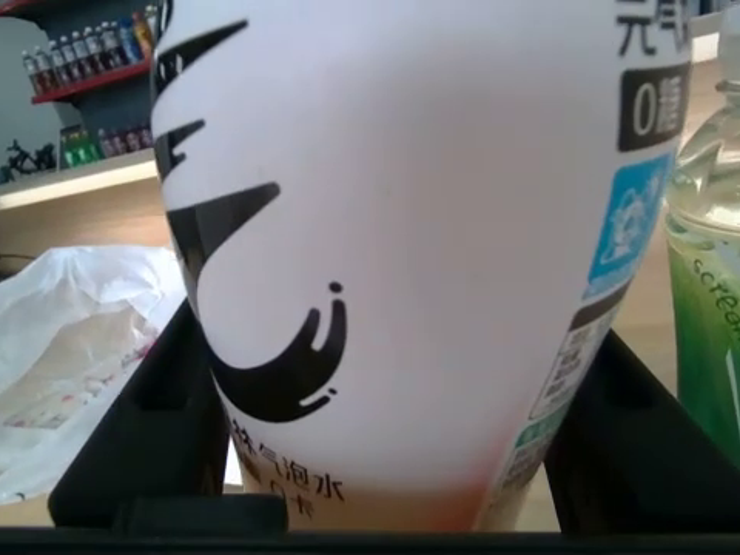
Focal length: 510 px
1. From this vantage point, how far off is the spot at pixel <464, 77>?
5.0cm or so.
2. What distance is the spot at pixel <273, 472> from the camera at?
Estimated at 8.1cm.
3. What's the depth of the spot at pixel <447, 417> in this frame?
6.8cm, roughly.
4. Range to the spot at pixel <672, 450>?
Depth: 7.4cm.
5. Given the spot at pixel <346, 85> and the spot at pixel <666, 322>, return the one farther from the camera.
The spot at pixel <666, 322> lies farther out.
6. Estimate the camera's range to the spot at pixel <711, 198>.
It's roughly 17.3cm from the lens.
7. I'd like to know the distance between the spot at pixel <711, 198> and the spot at pixel <666, 322>.
That's roughly 25.0cm.
8. How much is the distance from the spot at pixel <672, 450> to the spot at pixel <447, 417>?
Somewhere around 3.4cm.
